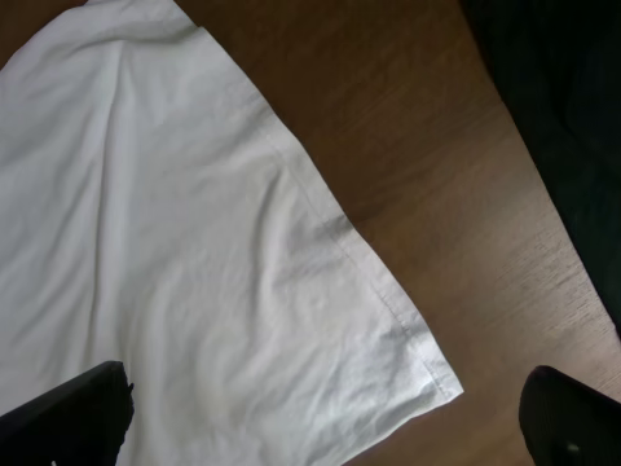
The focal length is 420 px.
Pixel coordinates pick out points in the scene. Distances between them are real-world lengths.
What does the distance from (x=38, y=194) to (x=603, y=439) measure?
410 mm

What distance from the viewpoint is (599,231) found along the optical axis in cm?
34.2

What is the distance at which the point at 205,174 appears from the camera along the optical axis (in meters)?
0.35

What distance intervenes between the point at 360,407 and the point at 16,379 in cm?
32.1

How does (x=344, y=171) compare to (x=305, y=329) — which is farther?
(x=305, y=329)

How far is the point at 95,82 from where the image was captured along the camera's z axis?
33.8 centimetres

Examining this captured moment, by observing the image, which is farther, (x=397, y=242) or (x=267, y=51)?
(x=397, y=242)

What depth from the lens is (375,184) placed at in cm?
34.6

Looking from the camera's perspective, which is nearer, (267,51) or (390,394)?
(267,51)

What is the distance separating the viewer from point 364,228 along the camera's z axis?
35.4 centimetres

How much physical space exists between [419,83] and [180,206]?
0.22 m

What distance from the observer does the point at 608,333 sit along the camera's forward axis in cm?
36.4

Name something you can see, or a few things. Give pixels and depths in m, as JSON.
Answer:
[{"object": "dark cloth", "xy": [615, 168], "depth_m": 0.329}]

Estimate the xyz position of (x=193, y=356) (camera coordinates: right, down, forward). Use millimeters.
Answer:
(-105, 112, 382)

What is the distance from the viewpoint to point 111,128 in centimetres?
34.6

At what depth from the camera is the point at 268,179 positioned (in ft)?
1.14

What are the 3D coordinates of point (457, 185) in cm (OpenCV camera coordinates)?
(12.2, -3.9, 34.3)

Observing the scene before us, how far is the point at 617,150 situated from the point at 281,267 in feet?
0.95
